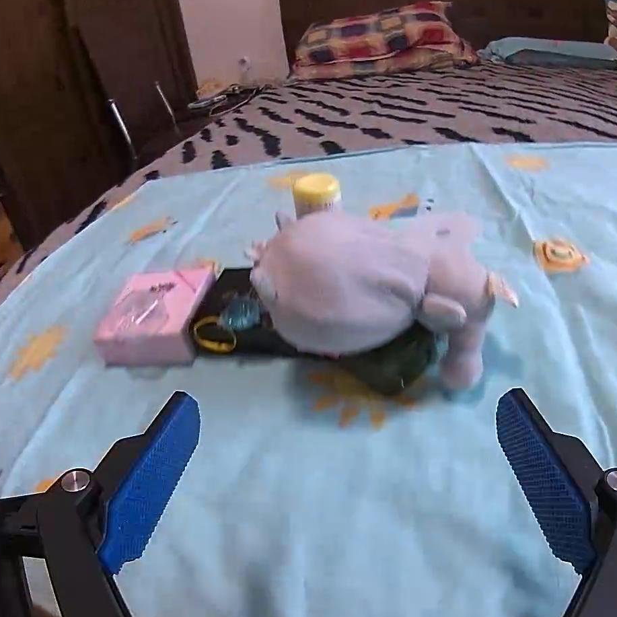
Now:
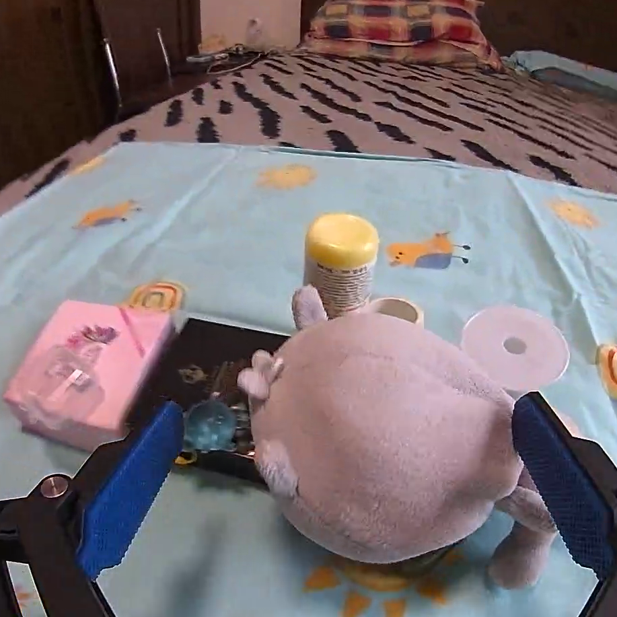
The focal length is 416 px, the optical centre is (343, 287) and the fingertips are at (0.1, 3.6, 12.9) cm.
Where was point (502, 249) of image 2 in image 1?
[459, 195]
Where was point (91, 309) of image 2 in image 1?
[154, 276]
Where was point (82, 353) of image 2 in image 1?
[151, 299]
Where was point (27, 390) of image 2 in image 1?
[115, 325]
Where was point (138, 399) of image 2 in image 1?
[194, 315]
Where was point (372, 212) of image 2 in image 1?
[355, 189]
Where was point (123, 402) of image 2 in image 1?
[184, 318]
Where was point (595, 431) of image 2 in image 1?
[531, 293]
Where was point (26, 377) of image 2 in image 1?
[111, 321]
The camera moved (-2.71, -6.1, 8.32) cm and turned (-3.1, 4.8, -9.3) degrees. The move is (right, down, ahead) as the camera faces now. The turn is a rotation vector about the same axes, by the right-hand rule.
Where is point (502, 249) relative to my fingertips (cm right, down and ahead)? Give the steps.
In image 1: (459, 195)
Lens distortion: small
Corrected for the turn = (459, 195) rotated by (3.1, -4.8, 9.3) degrees = (438, 190)
Disparity in x = 438 - 502 = -64 px
Pixels from centre = 438 - 343 = 95 px
Depth = (focal length · move right - pixels from centre · move ahead) / disparity = (416 · (-2.71) - 95 · 8.32) / (-64) = (-1127.36 - 790.4) / (-64) = -1917.76 / (-64) = 30.0 cm
Right of the camera ≈ 12.2 cm
Down from the camera ≈ -2.9 cm
From the fingertips = (right, down, depth) - fingertips = (12.2, -2.9, 30.0) - (0.1, 3.6, 12.9) = (12.1, -6.5, 17.1) cm
Would the fingertips close on that exact spot? no
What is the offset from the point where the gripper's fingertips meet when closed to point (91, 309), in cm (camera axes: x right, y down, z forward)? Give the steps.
In image 1: (154, 276)
Lens distortion: too large to triangulate
Estimated depth ≈ 19.4 cm
Right of the camera ≈ -13.6 cm
Down from the camera ≈ 1.2 cm
From the fingertips = (right, down, depth) - fingertips = (-13.6, 1.2, 19.4) - (0.1, 3.6, 12.9) = (-13.7, -2.4, 6.5) cm
Would the fingertips close on that exact spot? no
